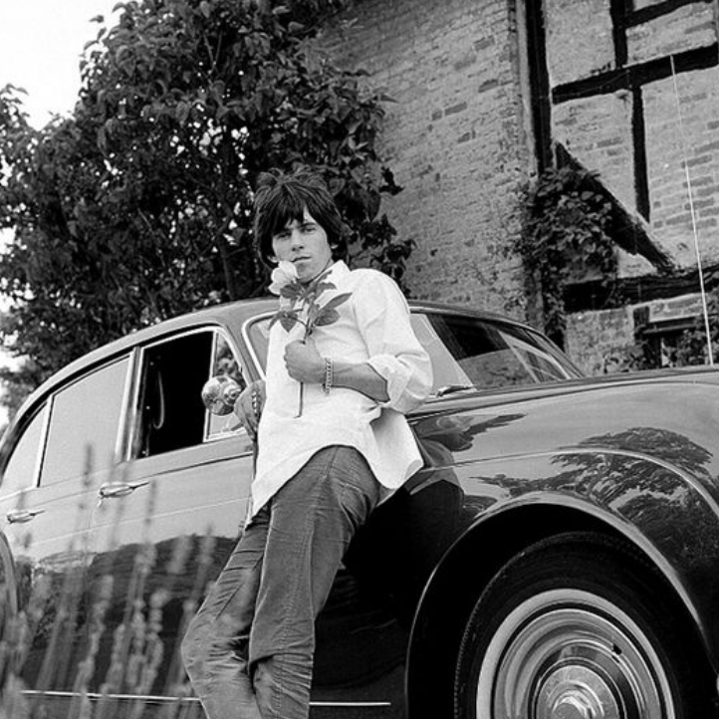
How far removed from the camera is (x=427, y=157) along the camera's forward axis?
1185 centimetres

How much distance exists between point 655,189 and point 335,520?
296 inches

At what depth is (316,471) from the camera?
337 centimetres

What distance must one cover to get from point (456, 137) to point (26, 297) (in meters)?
4.03

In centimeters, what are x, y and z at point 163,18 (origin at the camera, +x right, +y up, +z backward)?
(-153, 267, -1079)

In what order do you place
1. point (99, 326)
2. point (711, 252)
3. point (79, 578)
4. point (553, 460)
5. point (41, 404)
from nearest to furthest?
point (79, 578) → point (553, 460) → point (41, 404) → point (711, 252) → point (99, 326)

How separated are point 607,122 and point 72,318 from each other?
4.85 m

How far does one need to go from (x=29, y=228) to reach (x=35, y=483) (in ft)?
22.0

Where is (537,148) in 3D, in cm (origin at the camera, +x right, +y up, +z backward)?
(146, 173, -1118)

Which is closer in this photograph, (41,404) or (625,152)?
(41,404)

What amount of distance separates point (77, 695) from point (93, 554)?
252 centimetres

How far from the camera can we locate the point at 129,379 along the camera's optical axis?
4.89 m

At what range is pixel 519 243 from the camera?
10947 millimetres

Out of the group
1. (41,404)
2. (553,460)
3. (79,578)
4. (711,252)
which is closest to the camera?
(79,578)

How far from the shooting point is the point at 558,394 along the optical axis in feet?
11.3

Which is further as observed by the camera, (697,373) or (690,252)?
(690,252)

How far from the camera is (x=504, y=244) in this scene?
11.1 metres

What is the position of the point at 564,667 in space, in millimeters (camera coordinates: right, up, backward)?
(476, -718, -3129)

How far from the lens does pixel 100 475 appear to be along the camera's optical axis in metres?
4.79

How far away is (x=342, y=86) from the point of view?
11.2m

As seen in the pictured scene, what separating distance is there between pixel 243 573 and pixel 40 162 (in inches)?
333

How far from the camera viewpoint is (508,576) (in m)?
3.24

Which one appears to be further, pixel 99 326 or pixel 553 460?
pixel 99 326
